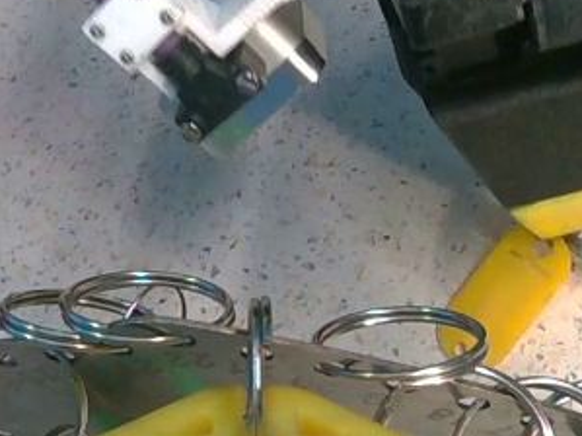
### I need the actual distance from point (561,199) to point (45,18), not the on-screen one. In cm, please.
It comes to 27.5 centimetres.

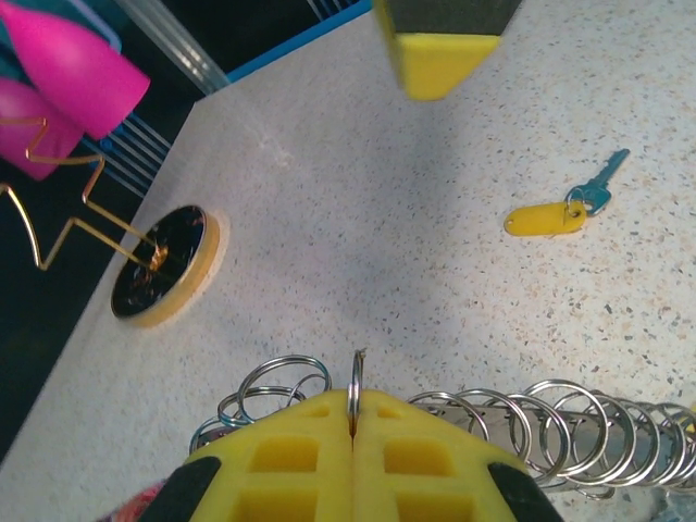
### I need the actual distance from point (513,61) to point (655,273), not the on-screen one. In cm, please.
It comes to 23.1 centimetres.

